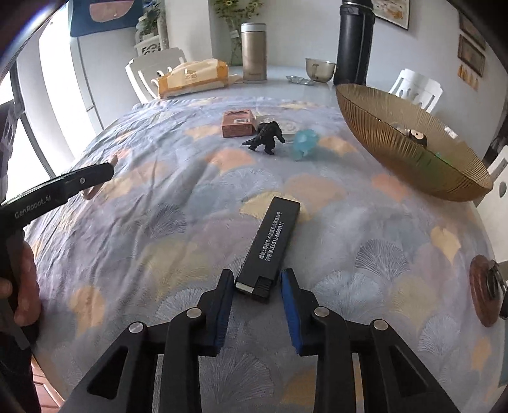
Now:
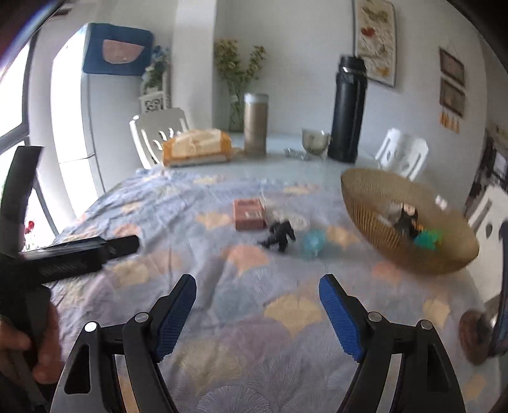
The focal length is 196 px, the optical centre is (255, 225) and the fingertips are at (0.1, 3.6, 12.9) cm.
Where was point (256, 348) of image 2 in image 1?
[226, 245]
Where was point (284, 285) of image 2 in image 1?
[268, 182]
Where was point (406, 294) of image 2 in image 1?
[411, 212]
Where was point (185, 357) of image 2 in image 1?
[152, 258]
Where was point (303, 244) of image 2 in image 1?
[292, 146]
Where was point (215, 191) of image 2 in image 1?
[208, 109]
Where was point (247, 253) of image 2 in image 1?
[231, 156]
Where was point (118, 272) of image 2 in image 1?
[105, 189]
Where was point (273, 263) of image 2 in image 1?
[258, 163]
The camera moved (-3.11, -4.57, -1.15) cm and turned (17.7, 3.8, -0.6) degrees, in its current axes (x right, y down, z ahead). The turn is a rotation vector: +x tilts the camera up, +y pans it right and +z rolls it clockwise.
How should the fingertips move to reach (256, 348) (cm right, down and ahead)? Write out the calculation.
Same point in image 1: (226, 245)
Lens distortion: large, but it mostly cancels out here
Corrected for the turn = (226, 245) rotated by (-17.7, -3.8, 0.6) degrees = (209, 311)
Disparity in x = 209 - 256 = -47 px
Pixels from centre = 209 - 255 = -46 px
Depth = (focal length × move right - pixels from centre × move ahead) / disparity = (196 × (-3.11) - (-46) × (-1.15)) / (-47) = (-609.56 - 52.9) / (-47) = -662.46 / (-47) = 14.1 cm
Right of the camera ≈ 0.0 cm
Down from the camera ≈ 10.2 cm
From the fingertips = (right, down, depth) - fingertips = (0.0, 10.2, 14.1) - (0.1, 3.6, 12.9) = (-0.1, 6.6, 1.2) cm
Between the fingers? no
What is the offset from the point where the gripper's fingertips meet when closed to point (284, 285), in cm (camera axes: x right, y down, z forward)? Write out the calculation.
Same point in image 1: (268, 182)
Lens distortion: small
Corrected for the turn = (268, 182) rotated by (-17.7, -3.8, 0.6) degrees = (255, 243)
Disparity in y = 243 - 285 = -42 px
Pixels from centre = 243 - 225 = 18 px
Depth = (focal length × move down - pixels from centre × move ahead) / disparity = (196 × (-4.57) - 18 × (-1.15)) / (-42) = (-895.72 - (-20.7)) / (-42) = -875.02 / (-42) = 20.8 cm
Right of the camera ≈ 3.2 cm
Down from the camera ≈ 6.6 cm
From the fingertips = (right, down, depth) - fingertips = (3.2, 6.6, 20.8) - (0.1, 3.6, 12.9) = (3.1, 3.0, 7.9) cm
Between the fingers? no
